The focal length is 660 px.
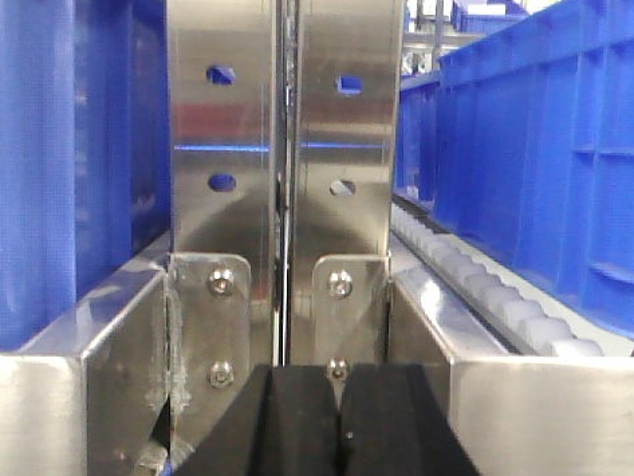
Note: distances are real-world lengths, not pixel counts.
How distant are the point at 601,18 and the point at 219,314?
0.22m

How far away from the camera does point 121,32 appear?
1.138 feet

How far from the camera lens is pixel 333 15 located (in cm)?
28.2

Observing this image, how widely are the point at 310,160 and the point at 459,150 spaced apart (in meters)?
0.29

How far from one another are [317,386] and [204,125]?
204 millimetres

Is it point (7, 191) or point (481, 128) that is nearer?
point (7, 191)

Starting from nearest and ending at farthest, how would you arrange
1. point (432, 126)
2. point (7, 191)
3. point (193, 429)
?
1. point (7, 191)
2. point (193, 429)
3. point (432, 126)

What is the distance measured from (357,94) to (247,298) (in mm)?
106

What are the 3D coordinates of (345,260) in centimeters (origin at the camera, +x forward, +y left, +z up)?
(31.4, -1.3, -1.1)

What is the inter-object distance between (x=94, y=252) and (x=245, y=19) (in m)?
0.13

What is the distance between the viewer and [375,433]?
3.39 inches

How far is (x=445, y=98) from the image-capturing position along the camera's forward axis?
1.970ft

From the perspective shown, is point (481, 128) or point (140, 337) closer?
point (140, 337)

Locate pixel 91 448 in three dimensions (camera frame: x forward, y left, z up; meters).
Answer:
(0.203, 0.068, -0.063)

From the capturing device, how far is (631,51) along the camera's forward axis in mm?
281

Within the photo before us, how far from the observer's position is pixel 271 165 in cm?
29.6

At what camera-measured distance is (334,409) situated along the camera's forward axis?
94mm

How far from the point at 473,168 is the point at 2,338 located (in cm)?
37.3

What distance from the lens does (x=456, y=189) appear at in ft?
1.86

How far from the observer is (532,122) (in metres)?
0.39

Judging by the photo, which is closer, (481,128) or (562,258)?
(562,258)

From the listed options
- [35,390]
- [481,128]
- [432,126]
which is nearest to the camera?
[35,390]

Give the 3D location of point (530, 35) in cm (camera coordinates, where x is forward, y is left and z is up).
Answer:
(39.2, -12.7, 12.1)
